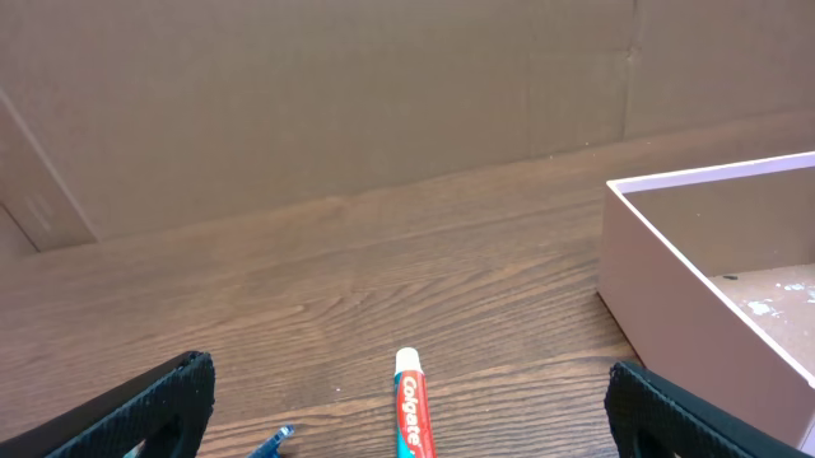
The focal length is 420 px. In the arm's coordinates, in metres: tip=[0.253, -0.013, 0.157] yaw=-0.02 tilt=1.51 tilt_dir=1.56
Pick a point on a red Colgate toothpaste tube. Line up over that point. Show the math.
Red Colgate toothpaste tube: pixel (414, 433)
Where the gripper would land: below the picture
Offset right in the picture ≈ -0.019 m
Offset up in the picture ≈ 0.089 m
Picture right, in the arm's axes = (cos(yaw), sin(yaw)) = (cos(-0.02), sin(-0.02)) = (1.000, -0.020)
Picture up, in the arm's axes = (-sin(yaw), cos(yaw)) = (0.020, 1.000)
Move = offset right × picture right + offset up × picture up = -0.019 × (1.000, -0.020) + 0.089 × (0.020, 1.000) = (-0.017, 0.089) m
Goal = tip + move = (0.253, -0.013) + (-0.017, 0.089) = (0.236, 0.076) m
Length of the move = √((-0.017)² + 0.089²) = 0.091 m
Lined up before the move (within 0.02 m)? 0.091 ≥ 0.02, so no
